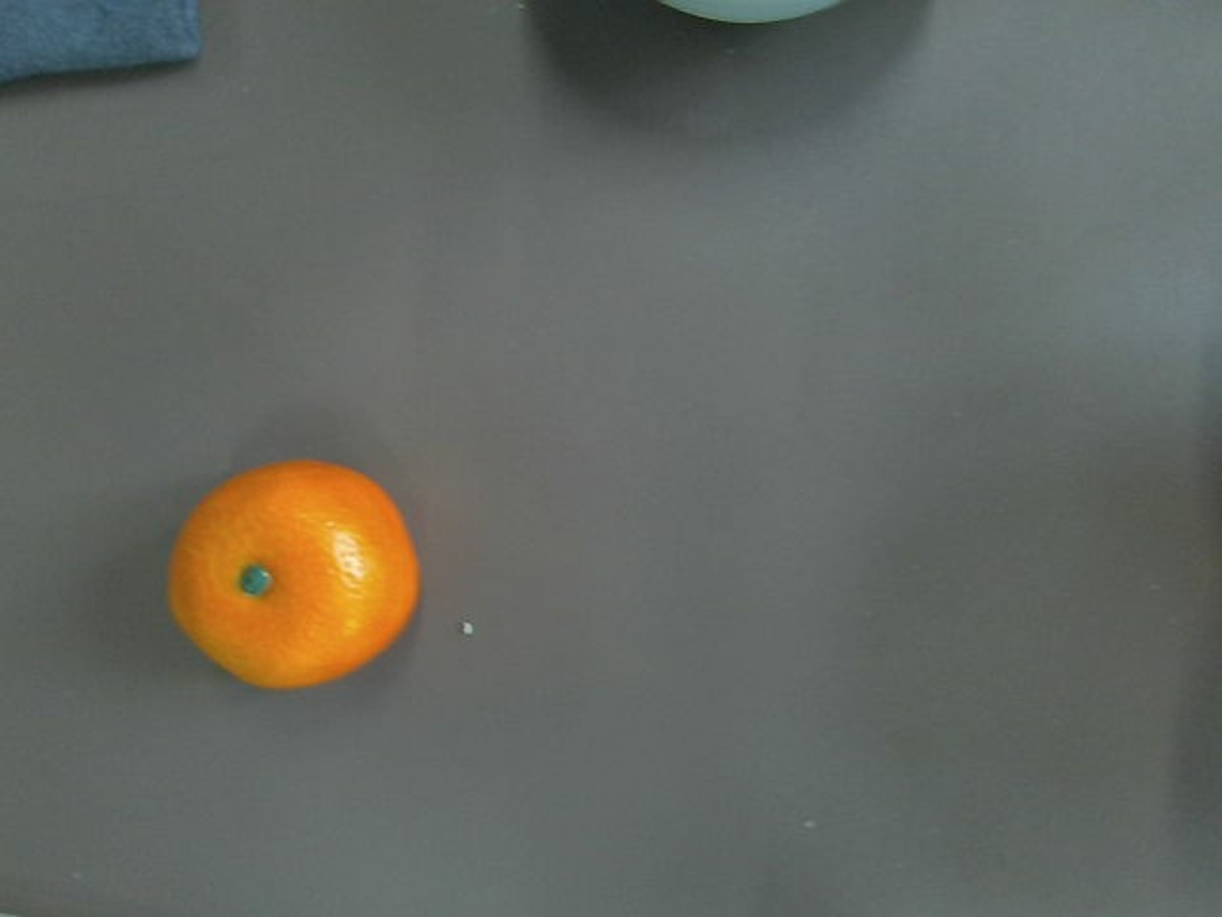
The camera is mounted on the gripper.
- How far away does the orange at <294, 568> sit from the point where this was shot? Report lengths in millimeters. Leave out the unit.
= 263
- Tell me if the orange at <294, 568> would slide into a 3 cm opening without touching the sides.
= Nope.
